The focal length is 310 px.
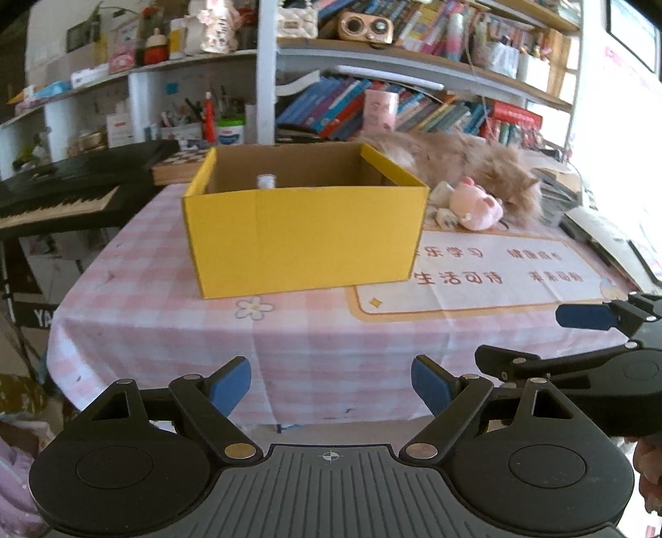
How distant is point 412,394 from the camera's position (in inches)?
13.83

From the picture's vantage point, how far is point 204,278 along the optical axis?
293 mm

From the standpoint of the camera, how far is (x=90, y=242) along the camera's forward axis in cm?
88.2

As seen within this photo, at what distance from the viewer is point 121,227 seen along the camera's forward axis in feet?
1.66

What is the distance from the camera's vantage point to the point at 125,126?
0.72 meters

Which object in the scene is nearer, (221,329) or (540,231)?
(221,329)

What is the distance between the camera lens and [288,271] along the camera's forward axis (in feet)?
1.02

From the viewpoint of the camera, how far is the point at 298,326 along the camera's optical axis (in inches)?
11.33

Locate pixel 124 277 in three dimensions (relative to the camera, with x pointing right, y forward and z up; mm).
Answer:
(-262, 329, -8)

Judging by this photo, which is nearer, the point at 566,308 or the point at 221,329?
the point at 566,308

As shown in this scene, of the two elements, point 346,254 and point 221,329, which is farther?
point 346,254

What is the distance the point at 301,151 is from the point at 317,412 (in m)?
0.37

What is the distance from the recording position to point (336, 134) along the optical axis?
0.80 metres

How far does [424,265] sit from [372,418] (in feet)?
0.72

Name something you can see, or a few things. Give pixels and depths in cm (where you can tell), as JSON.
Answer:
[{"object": "keyboard piano", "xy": [62, 191]}, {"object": "open yellow cardboard box", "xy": [304, 232], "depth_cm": 29.0}, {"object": "small white-capped bottle", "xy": [266, 181], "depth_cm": 27.7}, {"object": "pink plush pig", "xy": [476, 205], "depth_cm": 44.9}, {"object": "pink checked tablecloth", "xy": [165, 331], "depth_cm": 27.4}, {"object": "long-haired ginger cat", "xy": [476, 166], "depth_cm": 57.8}]

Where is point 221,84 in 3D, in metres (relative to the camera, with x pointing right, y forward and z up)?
(-0.357, 0.841, 0.609)

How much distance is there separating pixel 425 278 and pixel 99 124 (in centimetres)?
126.2

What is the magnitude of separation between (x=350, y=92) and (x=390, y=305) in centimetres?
66.6
